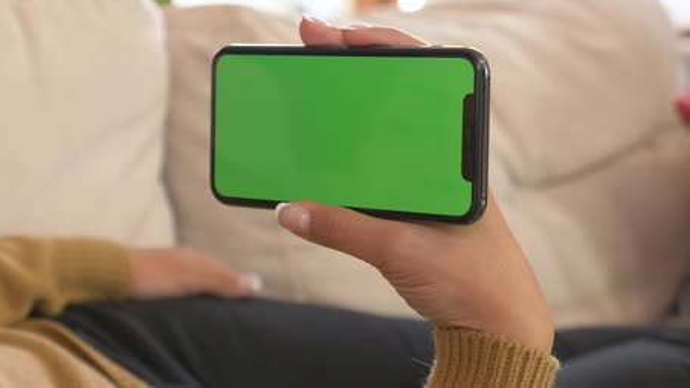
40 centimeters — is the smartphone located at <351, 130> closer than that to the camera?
No.
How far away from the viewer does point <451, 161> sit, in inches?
28.8 inches.
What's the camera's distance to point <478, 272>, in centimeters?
73.9 centimeters.
